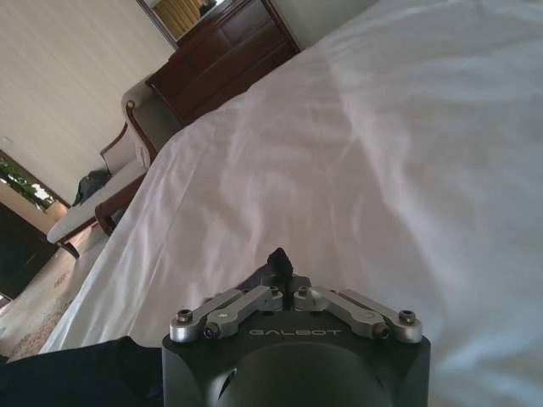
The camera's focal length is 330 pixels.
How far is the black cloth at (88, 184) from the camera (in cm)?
346.9
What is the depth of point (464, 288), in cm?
24.5
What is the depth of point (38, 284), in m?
3.727
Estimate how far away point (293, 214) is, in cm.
43.1
